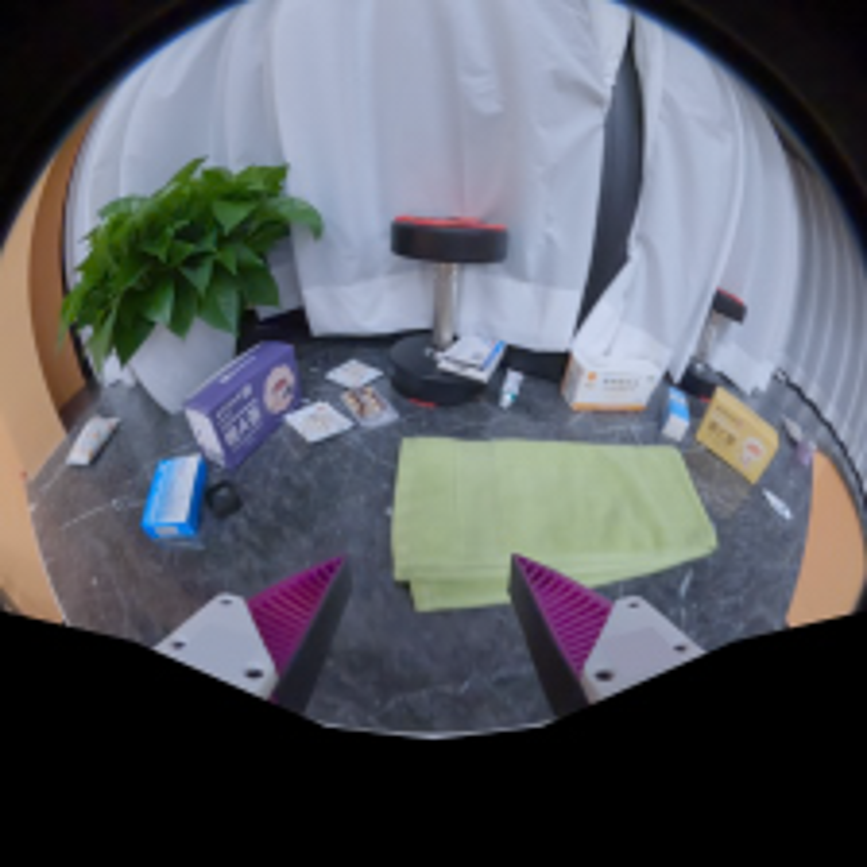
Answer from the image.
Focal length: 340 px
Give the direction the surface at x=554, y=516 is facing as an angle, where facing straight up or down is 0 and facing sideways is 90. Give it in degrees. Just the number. 2
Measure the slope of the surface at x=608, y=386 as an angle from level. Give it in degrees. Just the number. 88
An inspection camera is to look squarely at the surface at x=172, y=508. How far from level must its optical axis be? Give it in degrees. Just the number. 89
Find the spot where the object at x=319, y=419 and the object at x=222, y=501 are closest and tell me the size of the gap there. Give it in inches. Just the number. 5
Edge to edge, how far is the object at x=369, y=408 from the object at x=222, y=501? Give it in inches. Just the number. 8
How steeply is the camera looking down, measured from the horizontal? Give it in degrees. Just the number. 40
